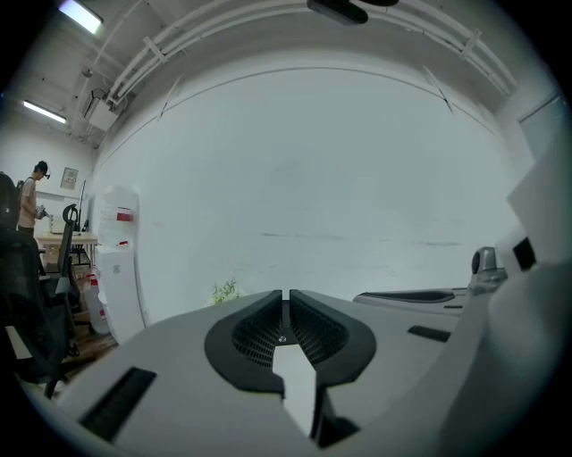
Need the farther of the surface at [326, 273] and the surface at [252, 145] from the camera.
Answer:
surface at [252, 145]
Measure the straight-line distance from the surface at [207, 280] to the surface at [252, 145]. Give it in centimetres. No need to be exact. Digits only.
Answer:
66
How far into the scene is the surface at [364, 192], counting from the camera? Give it in centimetres. No need to be exact. Digits only.
Answer:
47
Tell me the distance from the viewpoint to the surface at [252, 206]. Give it in centimetres. No need to be exact. Digits only.
Answer:
53
Estimate the camera's range to the surface at [410, 214]. Give it in centimetres. No need to be exact. Digits only.
Answer:
43
What's the camera depth reading for the surface at [207, 280]? Give it in centimetres. No need to be exact. Digits only.
Answer:
55
Tell me the distance between the surface at [326, 273] and the surface at [410, 214]. Give it in centimetres. No need to be exact. Digits only.
Answer:
42
Can you tell if the surface at [273, 156] is more than 30 cm away from the camera?
Answer:
yes
